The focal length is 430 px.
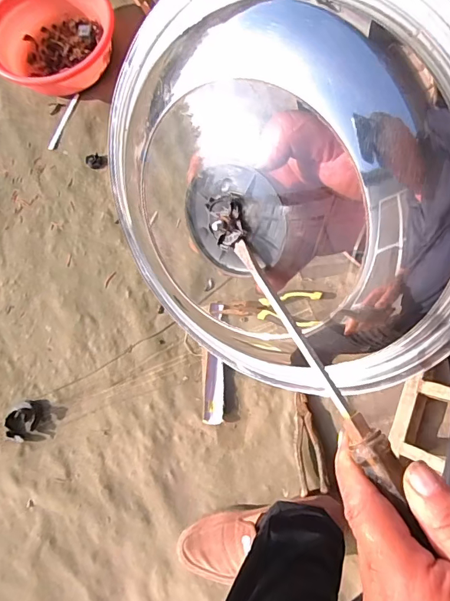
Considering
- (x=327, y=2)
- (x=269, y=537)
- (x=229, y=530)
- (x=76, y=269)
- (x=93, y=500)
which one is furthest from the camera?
(x=76, y=269)

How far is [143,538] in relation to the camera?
0.73 m

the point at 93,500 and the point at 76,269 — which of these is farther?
the point at 76,269

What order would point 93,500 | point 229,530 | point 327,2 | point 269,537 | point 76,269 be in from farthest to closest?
1. point 76,269
2. point 93,500
3. point 229,530
4. point 269,537
5. point 327,2

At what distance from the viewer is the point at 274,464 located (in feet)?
2.37

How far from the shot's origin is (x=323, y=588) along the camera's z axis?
0.50m

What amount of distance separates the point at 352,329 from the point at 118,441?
1.921 ft

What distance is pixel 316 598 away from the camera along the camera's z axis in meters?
0.48

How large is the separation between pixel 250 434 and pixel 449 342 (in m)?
0.53

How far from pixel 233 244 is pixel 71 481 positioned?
648 millimetres

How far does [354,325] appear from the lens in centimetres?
28.0

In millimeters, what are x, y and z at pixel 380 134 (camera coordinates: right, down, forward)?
(95, -101, 249)

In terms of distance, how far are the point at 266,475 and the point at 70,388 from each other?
0.36 meters

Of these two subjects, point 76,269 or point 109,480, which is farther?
point 76,269

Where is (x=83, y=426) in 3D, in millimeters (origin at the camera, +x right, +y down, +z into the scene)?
(-236, 209, 768)

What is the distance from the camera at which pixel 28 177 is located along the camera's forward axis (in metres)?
0.88

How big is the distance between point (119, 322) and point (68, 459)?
236mm

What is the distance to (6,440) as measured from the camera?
2.531ft

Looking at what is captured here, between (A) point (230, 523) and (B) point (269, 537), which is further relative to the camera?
(A) point (230, 523)

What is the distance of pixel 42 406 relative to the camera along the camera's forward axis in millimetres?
778

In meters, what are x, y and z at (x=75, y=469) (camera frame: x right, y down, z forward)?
(-0.244, 0.275, 0.756)

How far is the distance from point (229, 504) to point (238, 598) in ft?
0.72

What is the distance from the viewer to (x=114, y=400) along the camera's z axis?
2.527 ft
